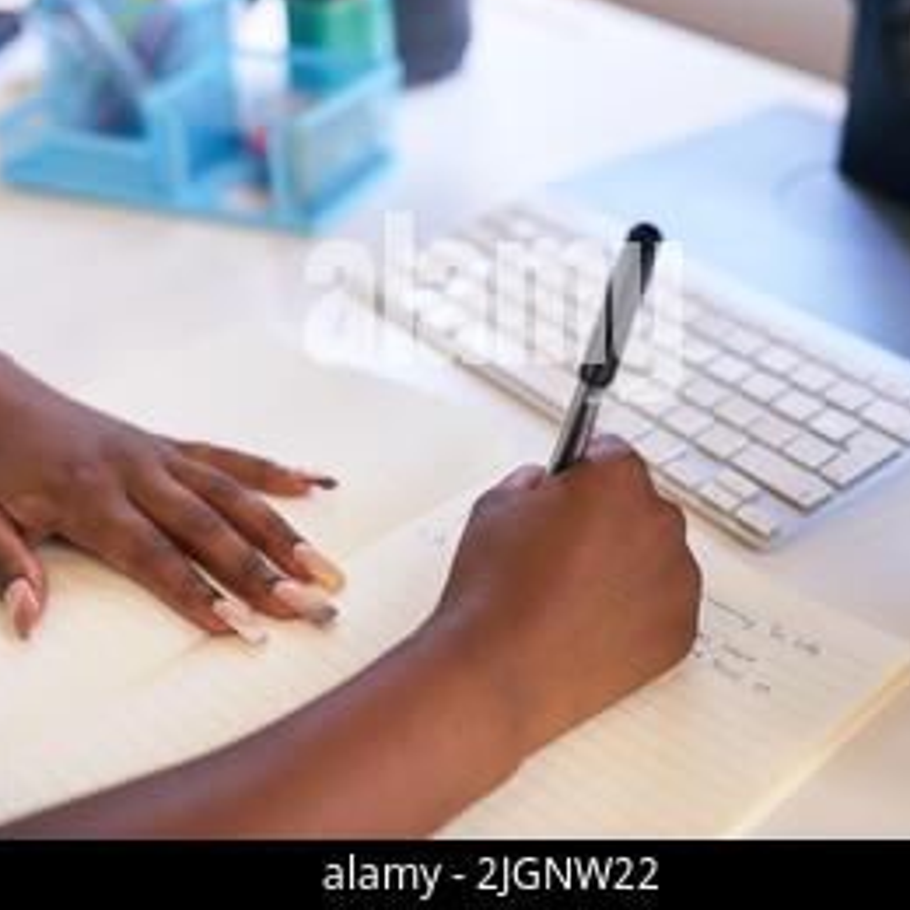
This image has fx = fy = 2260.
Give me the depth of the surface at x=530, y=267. It's about 84.9 cm away.
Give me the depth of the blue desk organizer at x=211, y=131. It's about 97.1 cm away.
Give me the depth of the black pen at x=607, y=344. It's about 67.0 cm away.
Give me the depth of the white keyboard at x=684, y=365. It's about 78.7 cm away.
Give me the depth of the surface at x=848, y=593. It's about 70.7 cm away.
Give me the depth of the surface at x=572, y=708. It's about 64.9 cm away.
